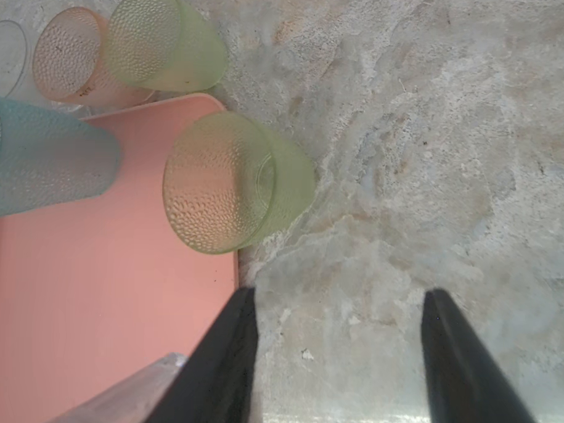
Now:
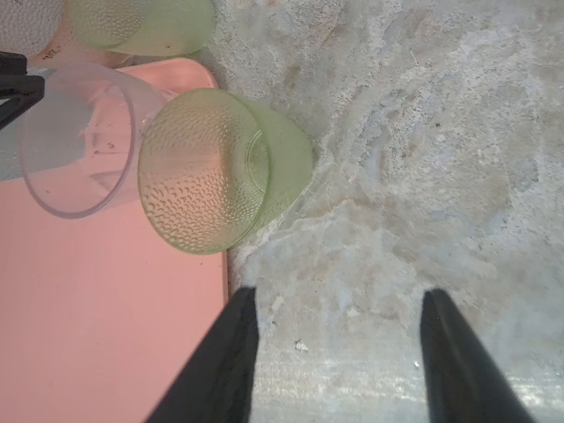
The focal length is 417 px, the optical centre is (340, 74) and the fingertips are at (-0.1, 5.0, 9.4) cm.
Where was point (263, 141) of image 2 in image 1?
[271, 164]
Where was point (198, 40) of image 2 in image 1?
[213, 77]
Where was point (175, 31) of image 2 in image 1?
[194, 69]
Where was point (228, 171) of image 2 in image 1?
[239, 191]
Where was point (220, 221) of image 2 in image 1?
[233, 232]
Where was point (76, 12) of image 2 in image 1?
[109, 55]
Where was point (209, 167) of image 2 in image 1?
[223, 186]
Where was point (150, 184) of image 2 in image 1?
[172, 197]
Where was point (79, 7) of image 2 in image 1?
[112, 51]
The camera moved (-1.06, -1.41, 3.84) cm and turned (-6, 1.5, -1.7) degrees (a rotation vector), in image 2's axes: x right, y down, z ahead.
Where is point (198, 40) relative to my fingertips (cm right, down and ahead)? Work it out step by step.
Match in image 1: (213, 77)
Lens distortion: small, but non-square pixels can throw off triangulation
Depth by eye ≈ 32.0 cm
Right of the camera = (x - centre x) · depth / focal length = (198 - 340) · 32.0 / 417 = -10.9 cm
Down from the camera = (y - centre y) · depth / focal length = (40 - 74) · 32.0 / 417 = -2.6 cm
From the fingertips = (right, down, depth) - fingertips = (-10.9, -2.6, 32.0) - (-0.1, 5.0, 9.4) = (-10.8, -7.6, 22.6) cm
Between the fingers? no
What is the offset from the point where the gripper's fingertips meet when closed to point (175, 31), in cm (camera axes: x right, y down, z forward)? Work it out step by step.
Match in image 1: (194, 69)
Lens distortion: small, but non-square pixels can throw off triangulation
Depth by eye ≈ 28.5 cm
Right of the camera ≈ -11.2 cm
Down from the camera ≈ -2.8 cm
From the fingertips = (right, down, depth) - fingertips = (-11.2, -2.8, 28.5) - (-0.1, 5.0, 9.4) = (-11.1, -7.8, 19.1) cm
Between the fingers? no
